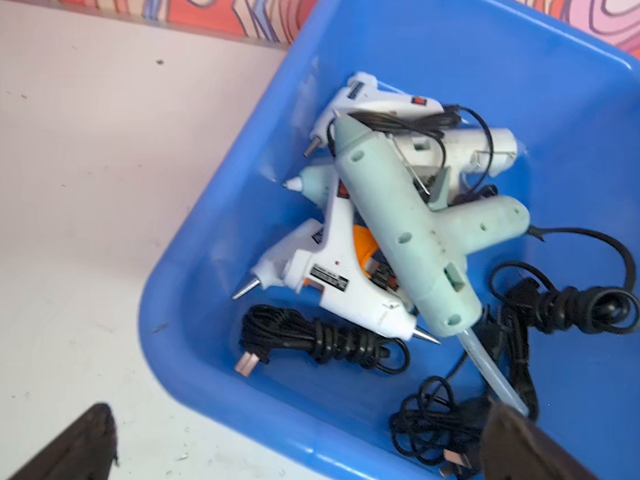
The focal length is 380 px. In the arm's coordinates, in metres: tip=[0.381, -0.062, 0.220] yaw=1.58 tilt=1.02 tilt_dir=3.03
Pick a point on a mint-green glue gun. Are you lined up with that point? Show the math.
Mint-green glue gun: pixel (405, 228)
Where the gripper would land, going straight down: (263, 436)
Error right in the picture ≈ 0.095 m
Error up in the picture ≈ 0.117 m
Picture right, in the arm's axes = (cos(yaw), sin(yaw)) = (cos(1.58), sin(1.58)) = (-0.009, 1.000)
Picture up, in the arm's axes = (-sin(yaw), cos(yaw)) = (-1.000, -0.009)
Move = error right × picture right + error up × picture up = 0.095 × (-0.009, 1.000) + 0.117 × (-1.000, -0.009) = (-0.118, 0.094) m
New position = tip + move = (0.381, -0.062) + (-0.118, 0.094) = (0.263, 0.032) m
Distance to move = √((-0.118)² + 0.094²) = 0.151 m
Lined up (within 0.02 m)? 0.151 ≥ 0.02, so no
